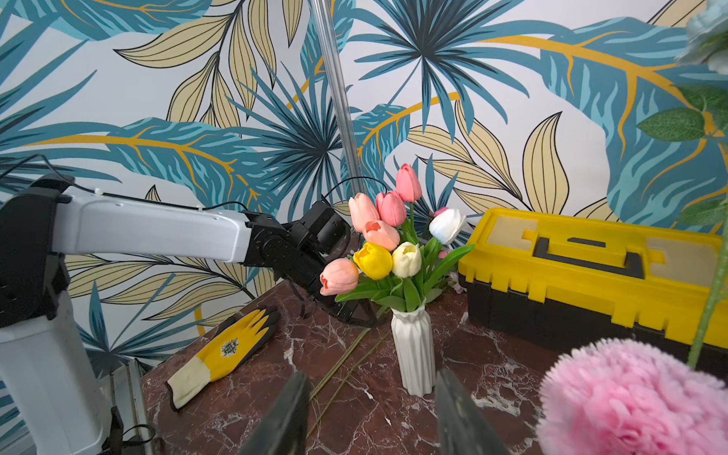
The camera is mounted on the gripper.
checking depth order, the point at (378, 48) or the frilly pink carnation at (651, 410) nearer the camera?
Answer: frilly pink carnation at (651, 410)
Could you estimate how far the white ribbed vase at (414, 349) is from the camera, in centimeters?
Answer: 41.7
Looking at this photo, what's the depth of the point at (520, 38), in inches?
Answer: 19.0
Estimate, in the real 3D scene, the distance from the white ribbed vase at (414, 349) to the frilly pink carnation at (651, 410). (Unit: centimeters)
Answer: 32.7
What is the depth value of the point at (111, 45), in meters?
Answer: 0.516
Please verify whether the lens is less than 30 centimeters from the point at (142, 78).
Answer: nope
